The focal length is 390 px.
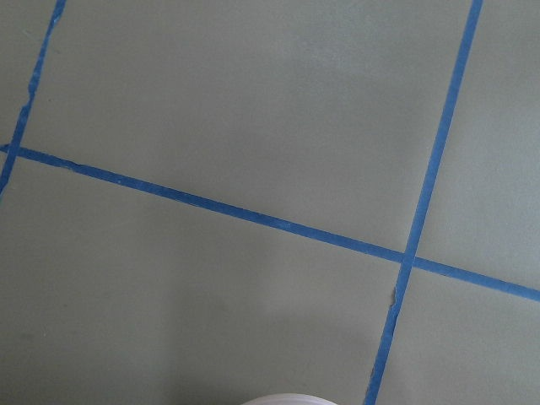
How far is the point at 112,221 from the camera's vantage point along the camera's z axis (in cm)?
38.1

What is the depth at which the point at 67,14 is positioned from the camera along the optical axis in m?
0.394

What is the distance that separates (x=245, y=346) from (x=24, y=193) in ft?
0.863

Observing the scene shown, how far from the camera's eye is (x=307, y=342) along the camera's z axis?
1.207ft

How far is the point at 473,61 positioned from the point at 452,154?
9.4cm

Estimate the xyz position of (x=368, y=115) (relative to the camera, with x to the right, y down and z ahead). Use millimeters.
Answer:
(94, -83, 377)

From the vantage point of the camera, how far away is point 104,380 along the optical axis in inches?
14.69

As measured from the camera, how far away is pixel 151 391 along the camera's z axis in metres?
0.371

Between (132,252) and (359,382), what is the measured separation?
0.816 ft

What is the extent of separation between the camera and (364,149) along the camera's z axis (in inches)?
14.77

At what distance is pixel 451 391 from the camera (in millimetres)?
361

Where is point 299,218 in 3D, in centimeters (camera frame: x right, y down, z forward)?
(2.8, 1.6, 37.4)

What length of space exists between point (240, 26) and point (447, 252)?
0.974ft

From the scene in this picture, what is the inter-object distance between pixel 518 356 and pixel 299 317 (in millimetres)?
206

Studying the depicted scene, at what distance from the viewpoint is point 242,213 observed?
14.82 inches

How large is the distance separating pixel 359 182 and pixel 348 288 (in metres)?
0.102

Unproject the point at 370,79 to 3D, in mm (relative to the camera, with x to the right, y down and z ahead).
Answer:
(97, -118, 378)

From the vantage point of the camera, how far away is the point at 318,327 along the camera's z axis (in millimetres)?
368
